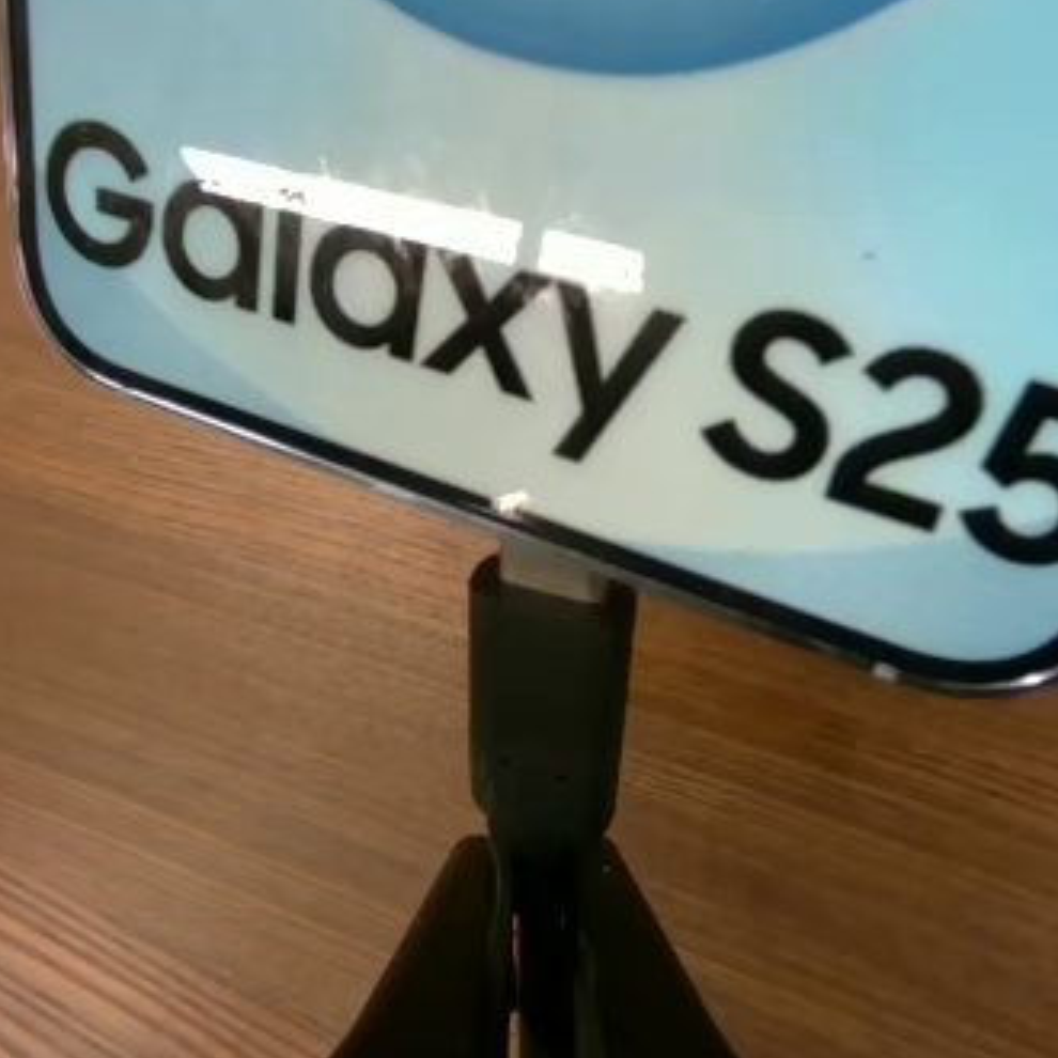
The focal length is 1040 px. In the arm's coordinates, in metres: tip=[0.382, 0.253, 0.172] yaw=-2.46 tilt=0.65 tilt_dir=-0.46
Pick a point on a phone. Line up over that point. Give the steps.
Phone: pixel (758, 251)
Where the gripper would land: (754, 743)
Error right in the picture ≈ 0.026 m
Error up in the picture ≈ 0.041 m
Picture right, in the arm's axes = (cos(yaw), sin(yaw)) = (cos(-2.46), sin(-2.46)) = (-0.777, -0.630)
Picture up, in the arm's axes = (-sin(yaw), cos(yaw)) = (0.630, -0.777)
Move = error right · picture right + error up · picture up = 0.026 · (-0.777, -0.630) + 0.041 · (0.630, -0.777) = (0.006, -0.048) m
Target = tip + move = (0.382, 0.253) + (0.006, -0.048) = (0.388, 0.205) m
Length of the move = √(0.006² + (-0.048)²) = 0.048 m
Lined up already (within 0.02 m)? 0.048 ≥ 0.02, so no
